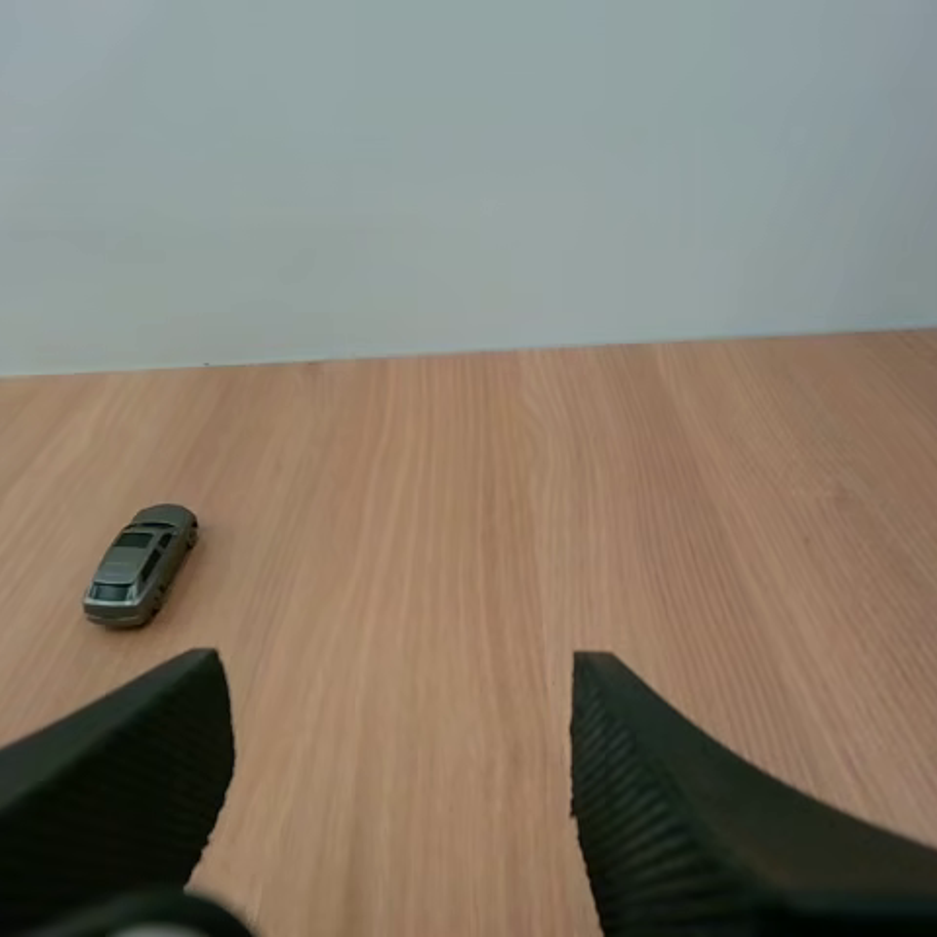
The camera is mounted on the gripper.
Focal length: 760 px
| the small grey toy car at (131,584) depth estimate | 29.6 centimeters |
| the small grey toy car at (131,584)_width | 2.8 centimeters |
